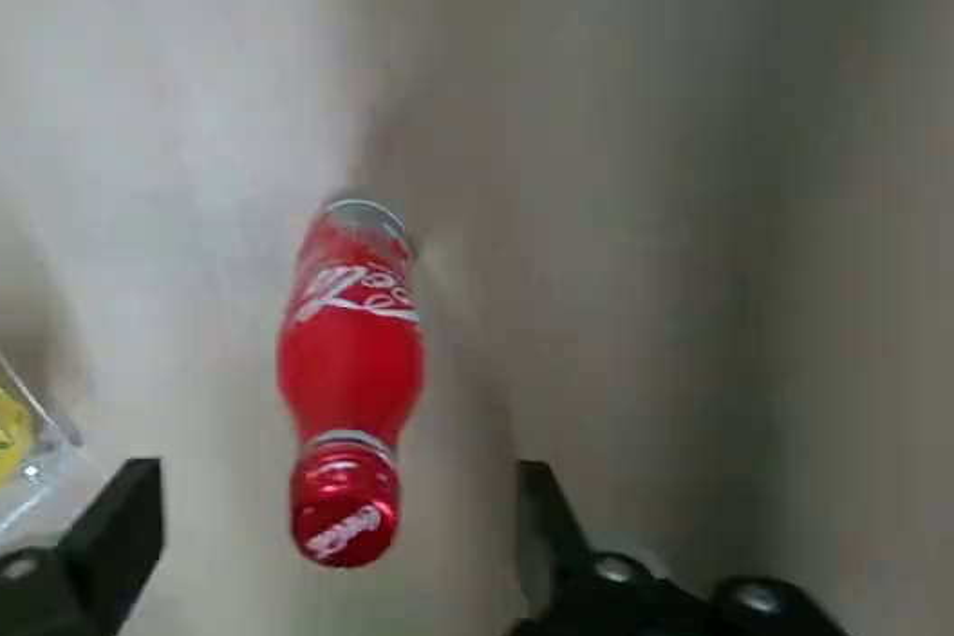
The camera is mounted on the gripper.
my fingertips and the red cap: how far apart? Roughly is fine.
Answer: Around 2 cm
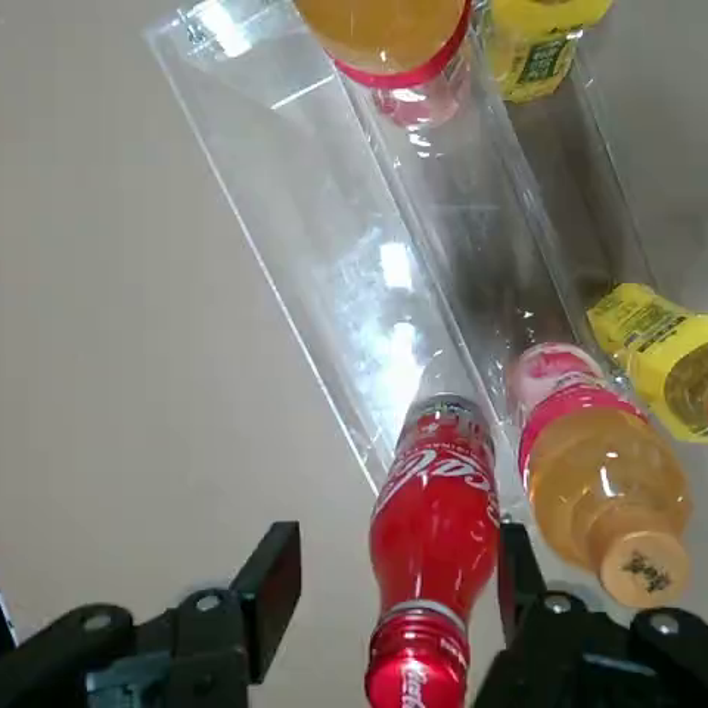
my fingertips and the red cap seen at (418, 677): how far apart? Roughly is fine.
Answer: Around 3 cm
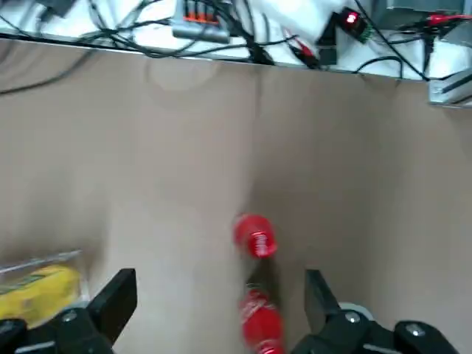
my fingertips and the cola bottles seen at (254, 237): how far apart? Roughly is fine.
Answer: Around 13 cm
